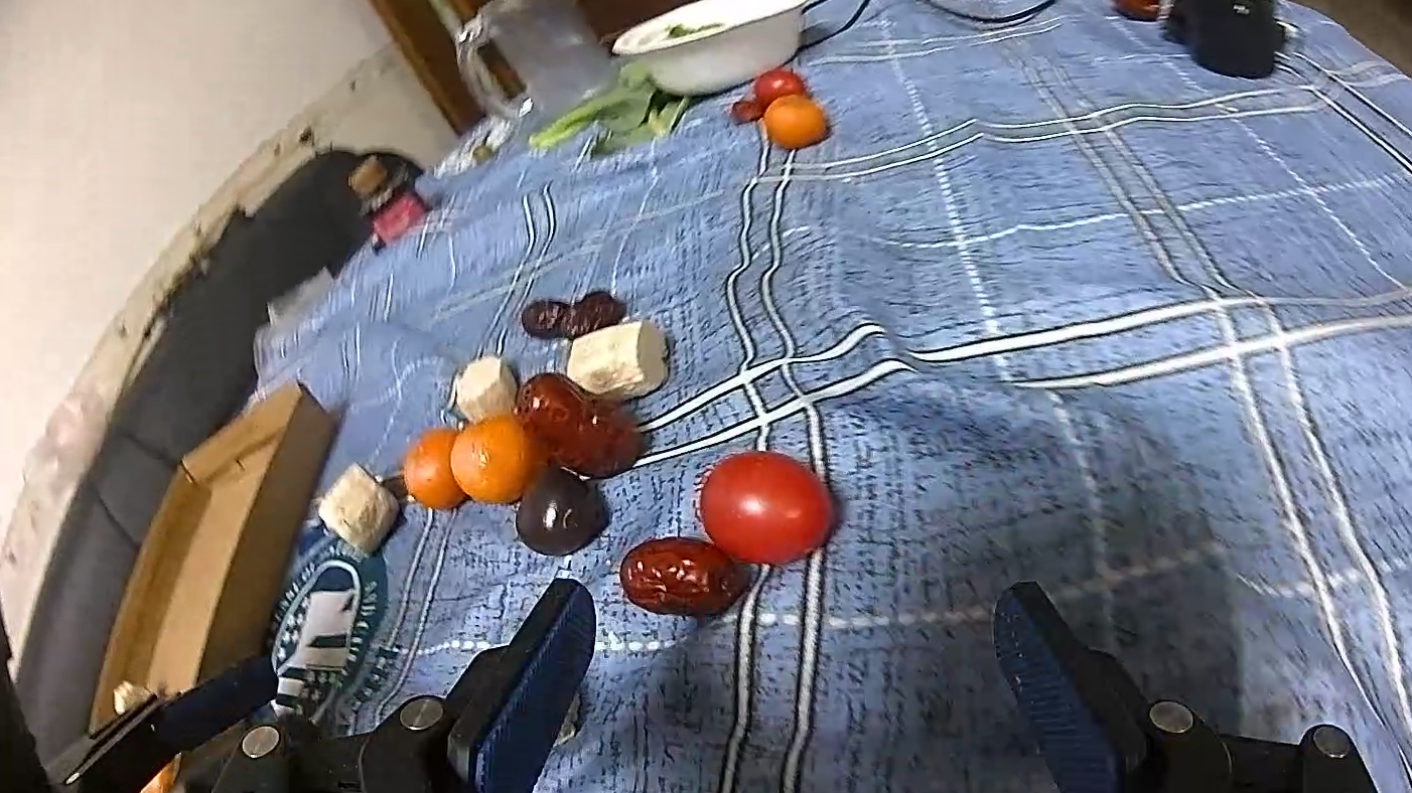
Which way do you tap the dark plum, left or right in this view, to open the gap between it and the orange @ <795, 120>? Left.
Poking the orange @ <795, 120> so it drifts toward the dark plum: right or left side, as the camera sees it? Right.
